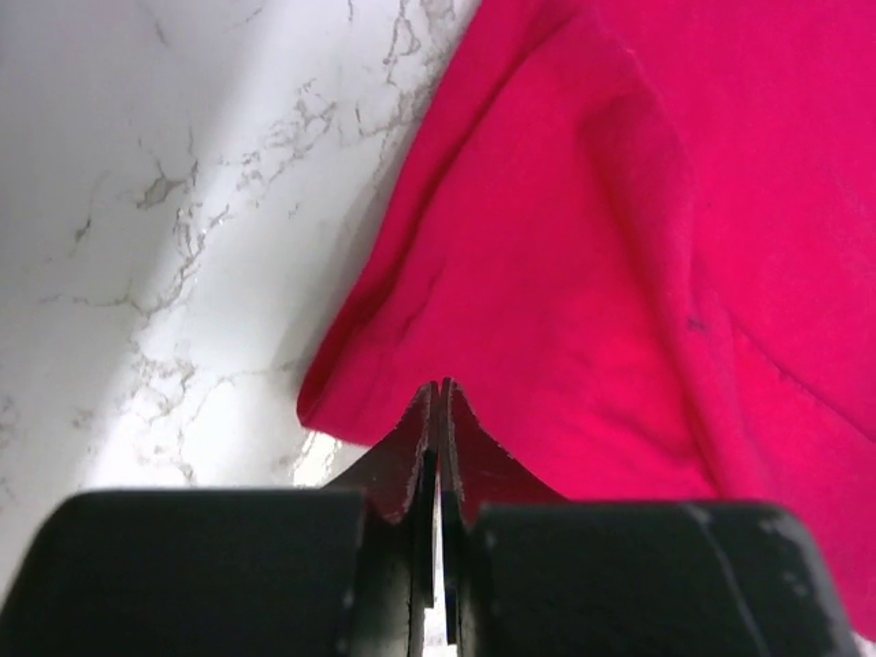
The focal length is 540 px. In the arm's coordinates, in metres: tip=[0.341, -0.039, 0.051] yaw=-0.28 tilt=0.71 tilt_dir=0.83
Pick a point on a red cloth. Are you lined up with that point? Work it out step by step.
Red cloth: at (627, 238)
Where the gripper would land if lowered straight down: (404, 362)
Gap right in the picture ≈ 0.083 m
Gap up in the picture ≈ 0.040 m
Picture right, in the arm's axes = (cos(yaw), sin(yaw)) = (cos(-0.28), sin(-0.28)) = (0.961, -0.276)
Picture up, in the arm's axes = (-sin(yaw), cos(yaw)) = (0.276, 0.961)
Move = gap right · picture right + gap up · picture up = 0.083 · (0.961, -0.276) + 0.040 · (0.276, 0.961) = (0.091, 0.016) m
New position = tip + move = (0.341, -0.039) + (0.091, 0.016) = (0.432, -0.023) m
Distance to move = √(0.091² + 0.016²) = 0.092 m
Lined up (within 0.02 m)? 0.092 ≥ 0.02, so no
